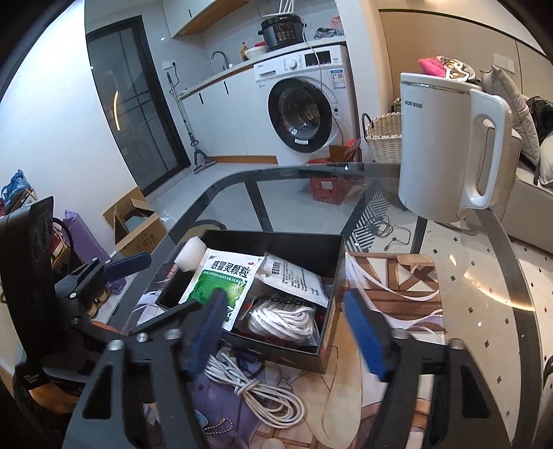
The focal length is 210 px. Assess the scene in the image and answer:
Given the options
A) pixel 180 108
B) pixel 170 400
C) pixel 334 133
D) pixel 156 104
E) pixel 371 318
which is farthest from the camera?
pixel 180 108

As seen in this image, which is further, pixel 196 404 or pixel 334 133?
pixel 334 133

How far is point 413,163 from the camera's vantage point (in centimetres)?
27.0

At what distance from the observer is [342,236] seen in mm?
199

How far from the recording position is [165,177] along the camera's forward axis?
1.940m

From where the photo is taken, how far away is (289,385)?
171 millimetres

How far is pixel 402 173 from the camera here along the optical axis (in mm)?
316

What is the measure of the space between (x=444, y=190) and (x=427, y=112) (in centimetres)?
11.8

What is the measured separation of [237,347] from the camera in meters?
0.189

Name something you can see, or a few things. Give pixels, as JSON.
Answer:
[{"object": "black box", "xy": [328, 273]}, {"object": "white cord", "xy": [258, 394]}, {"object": "tabletop", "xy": [477, 276]}]

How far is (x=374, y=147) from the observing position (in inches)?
31.38

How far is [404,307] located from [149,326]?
0.235m

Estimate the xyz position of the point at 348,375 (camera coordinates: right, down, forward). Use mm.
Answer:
(59, 130, 166)

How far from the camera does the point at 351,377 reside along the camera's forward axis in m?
0.164

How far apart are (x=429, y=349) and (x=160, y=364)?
101mm

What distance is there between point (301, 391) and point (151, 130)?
2.374m

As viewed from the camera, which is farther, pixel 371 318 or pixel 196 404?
pixel 196 404

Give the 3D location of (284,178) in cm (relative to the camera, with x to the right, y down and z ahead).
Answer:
(-0.7, -16.3, 54.7)
